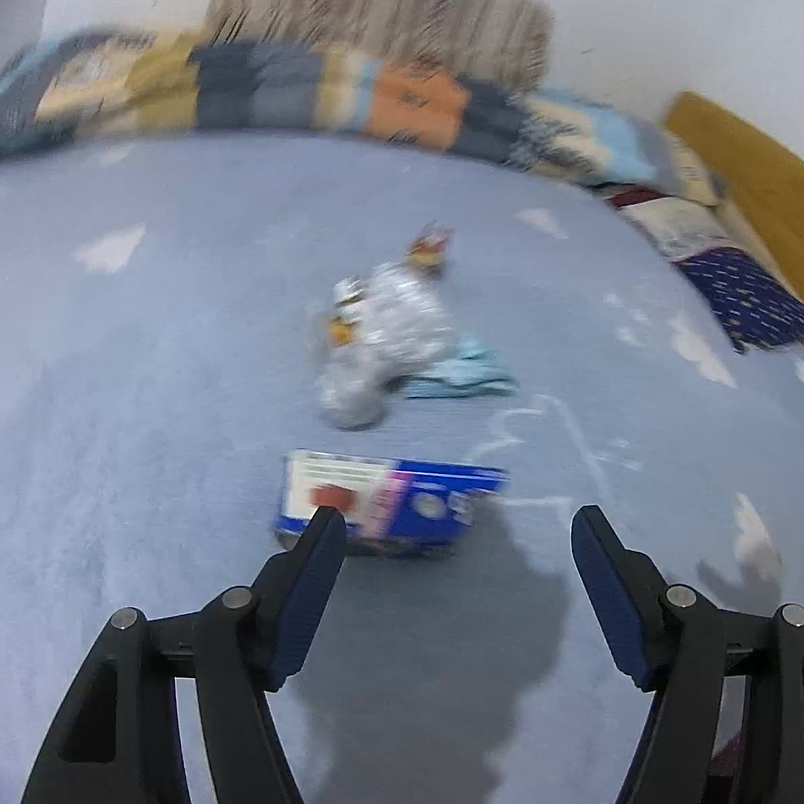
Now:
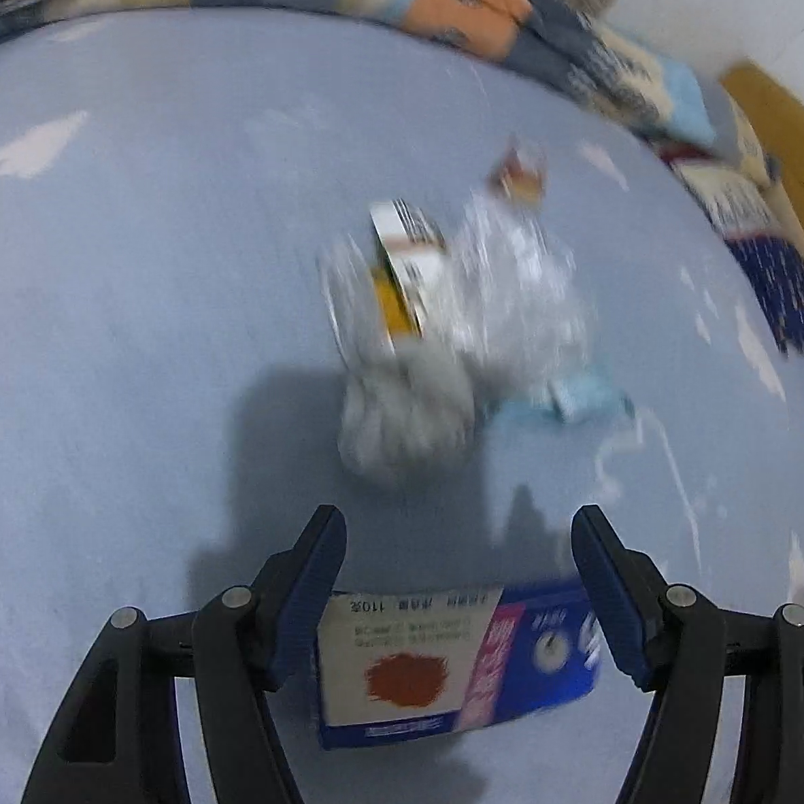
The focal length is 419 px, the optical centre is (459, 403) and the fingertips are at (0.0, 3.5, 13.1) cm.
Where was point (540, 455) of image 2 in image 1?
[444, 416]
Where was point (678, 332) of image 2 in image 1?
[592, 340]
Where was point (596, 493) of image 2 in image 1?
[493, 441]
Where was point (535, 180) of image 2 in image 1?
[433, 250]
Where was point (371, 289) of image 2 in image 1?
[334, 330]
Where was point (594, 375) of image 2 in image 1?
[476, 360]
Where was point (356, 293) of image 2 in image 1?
[323, 333]
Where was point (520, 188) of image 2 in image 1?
[421, 256]
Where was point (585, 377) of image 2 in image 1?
[466, 361]
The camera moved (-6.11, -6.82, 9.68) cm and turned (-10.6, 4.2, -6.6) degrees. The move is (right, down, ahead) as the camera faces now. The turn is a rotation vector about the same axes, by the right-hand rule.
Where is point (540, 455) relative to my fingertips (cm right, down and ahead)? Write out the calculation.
Same point in image 1: (444, 416)
Lens distortion: small
Without the rotation = (444, 416) rotated by (10.6, -4.2, 6.6) degrees = (416, 334)
Parallax in x = 416 - 540 = -124 px
Pixels from centre = 416 - 459 = -43 px
Depth = (focal length · move right - pixels from centre · move ahead) / parallax = (419 · (-6.11) - (-43) · 9.68) / (-124) = (-2560.09 - (-416.24)) / (-124) = -2143.85 / (-124) = 17.3 cm
Right of the camera = (x - centre x) · depth / focal length = (540 - 459) · 17.3 / 419 = 3.3 cm
Down from the camera = (y - centre y) · depth / focal length = (455 - 403) · 17.3 / 419 = 2.1 cm
Offset = (right, down, depth) - fingertips = (3.3, 2.1, 17.3) - (0.0, 3.5, 13.1) = (3.3, -1.4, 4.2) cm
Between the fingers? no
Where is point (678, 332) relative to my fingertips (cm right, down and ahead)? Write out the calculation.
Same point in image 1: (592, 340)
Lens distortion: too large to triangulate
Estimated depth ≈ 30.7 cm
Right of the camera ≈ 18.1 cm
Down from the camera ≈ -5.8 cm
Offset = (right, down, depth) - fingertips = (18.1, -5.8, 30.7) - (0.0, 3.5, 13.1) = (18.1, -9.3, 17.6) cm
Between the fingers? no
